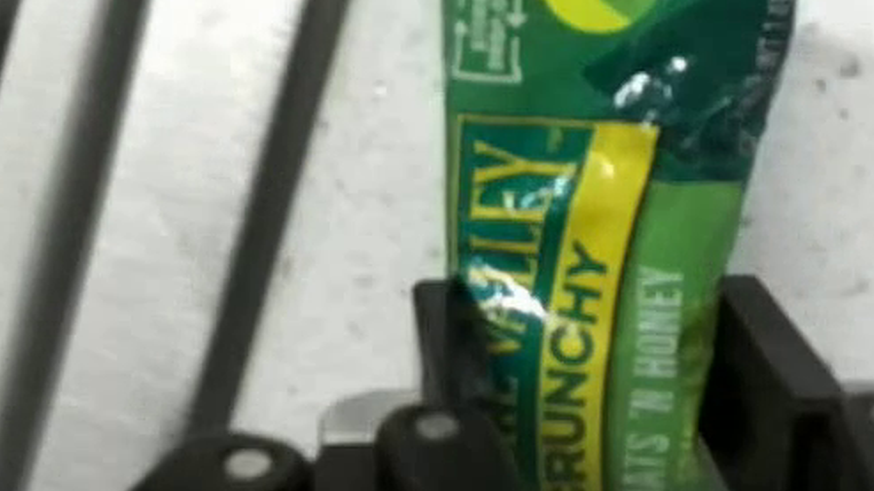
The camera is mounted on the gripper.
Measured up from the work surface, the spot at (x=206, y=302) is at 0.0 inches.
